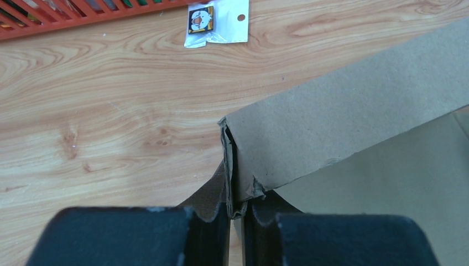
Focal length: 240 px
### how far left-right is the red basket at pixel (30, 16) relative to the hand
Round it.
left by 20 cm

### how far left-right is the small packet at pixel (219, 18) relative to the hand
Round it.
left by 2 cm

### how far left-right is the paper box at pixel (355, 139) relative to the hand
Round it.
right by 5 cm

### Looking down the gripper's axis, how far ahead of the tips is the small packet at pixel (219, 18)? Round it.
16 cm

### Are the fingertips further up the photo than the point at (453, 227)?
yes

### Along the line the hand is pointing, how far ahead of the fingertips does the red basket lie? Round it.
15 cm

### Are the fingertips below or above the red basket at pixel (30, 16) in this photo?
below

